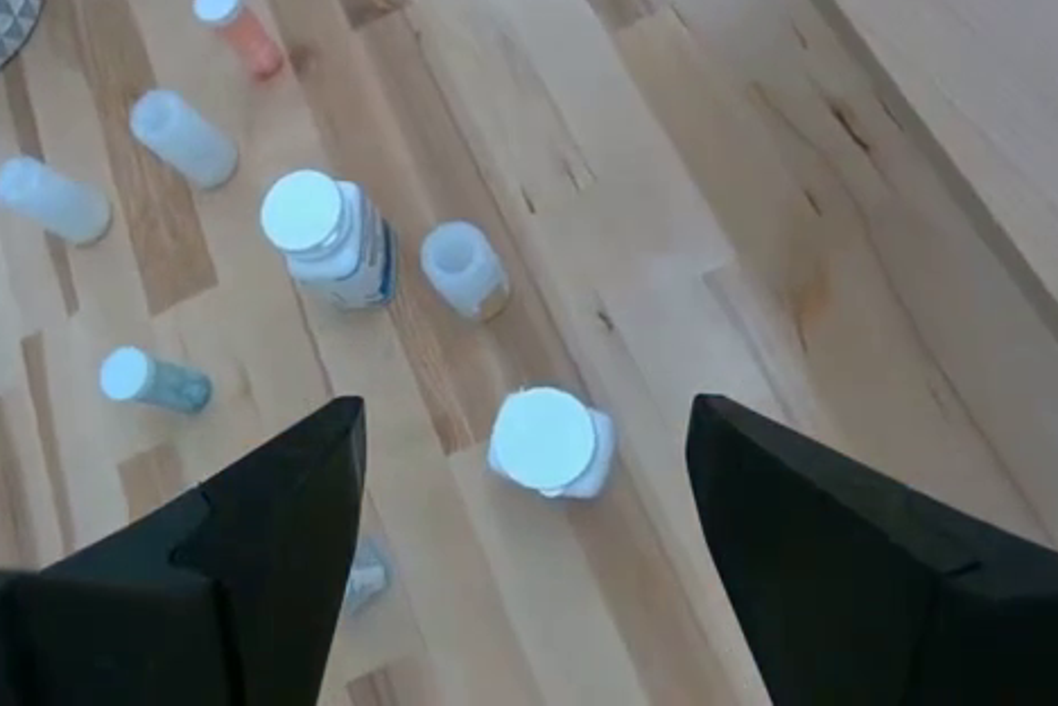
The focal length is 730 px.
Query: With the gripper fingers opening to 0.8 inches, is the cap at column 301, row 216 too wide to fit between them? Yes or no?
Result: yes
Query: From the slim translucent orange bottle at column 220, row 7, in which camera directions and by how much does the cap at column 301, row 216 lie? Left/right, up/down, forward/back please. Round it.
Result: right by 2 inches, down by 5 inches, back by 3 inches
